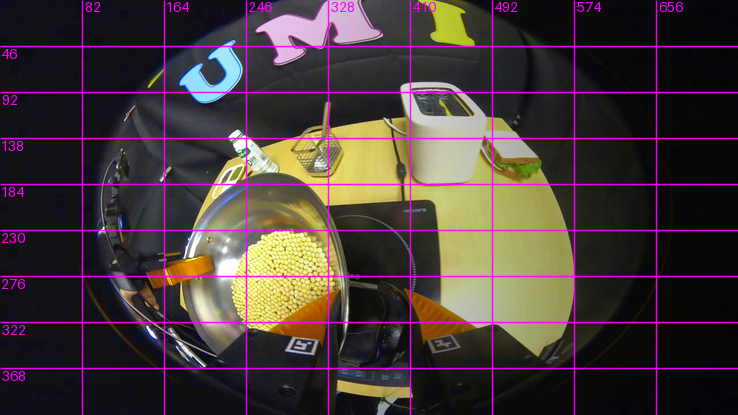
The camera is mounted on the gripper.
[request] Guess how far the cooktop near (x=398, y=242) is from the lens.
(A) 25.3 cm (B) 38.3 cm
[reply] (A) 25.3 cm
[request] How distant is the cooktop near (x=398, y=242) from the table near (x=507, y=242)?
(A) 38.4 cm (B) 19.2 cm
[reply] (B) 19.2 cm
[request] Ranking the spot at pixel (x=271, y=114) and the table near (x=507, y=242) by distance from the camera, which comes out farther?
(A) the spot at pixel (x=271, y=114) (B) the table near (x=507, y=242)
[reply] (A) the spot at pixel (x=271, y=114)
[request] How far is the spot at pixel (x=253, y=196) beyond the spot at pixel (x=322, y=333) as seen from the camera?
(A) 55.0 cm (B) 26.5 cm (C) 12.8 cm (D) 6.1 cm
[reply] (C) 12.8 cm
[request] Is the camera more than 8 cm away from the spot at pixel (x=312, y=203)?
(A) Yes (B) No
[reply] (A) Yes
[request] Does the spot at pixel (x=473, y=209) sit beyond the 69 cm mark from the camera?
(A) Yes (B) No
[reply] (B) No
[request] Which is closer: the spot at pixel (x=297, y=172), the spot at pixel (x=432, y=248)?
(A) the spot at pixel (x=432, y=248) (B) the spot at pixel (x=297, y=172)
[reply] (A) the spot at pixel (x=432, y=248)
